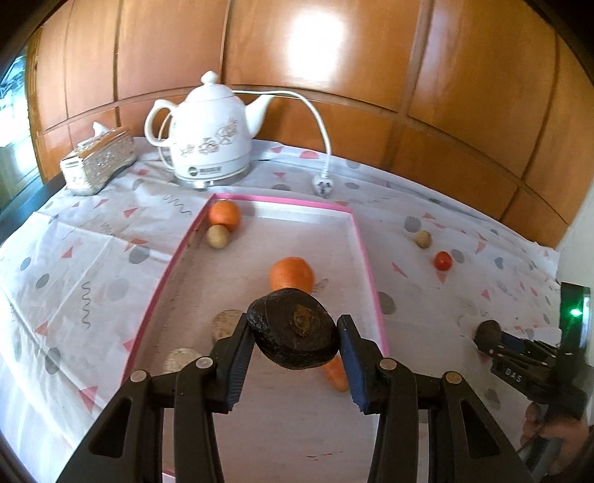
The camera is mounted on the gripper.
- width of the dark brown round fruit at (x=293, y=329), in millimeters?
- Approximately 38 mm
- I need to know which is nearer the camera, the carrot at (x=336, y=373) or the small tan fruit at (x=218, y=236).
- The carrot
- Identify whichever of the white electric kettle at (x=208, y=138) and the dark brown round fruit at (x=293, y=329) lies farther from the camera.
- The white electric kettle
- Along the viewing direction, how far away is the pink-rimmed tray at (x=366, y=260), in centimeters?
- Approximately 22.2 cm
